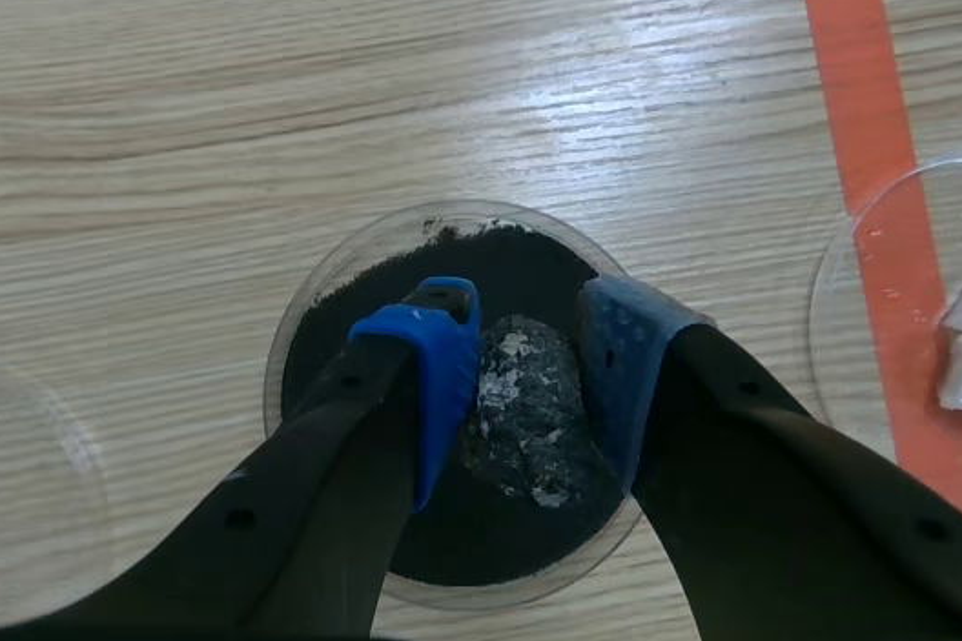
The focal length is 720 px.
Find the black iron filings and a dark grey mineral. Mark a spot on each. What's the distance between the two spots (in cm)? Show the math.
Black iron filings: pixel (503, 264), depth ≈ 17.3 cm
Dark grey mineral: pixel (529, 414), depth ≈ 14.0 cm
Difference across the image ≈ 3.1 cm
Depth difference = 17.3 - 14.0 = 3.3 cm
Total distance = √(difference across the image² + depth difference²) = √(3.1² + 3.3²) = 4.5 cm
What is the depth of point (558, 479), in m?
0.137
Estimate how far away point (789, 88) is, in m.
0.183
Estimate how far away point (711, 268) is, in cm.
17.7
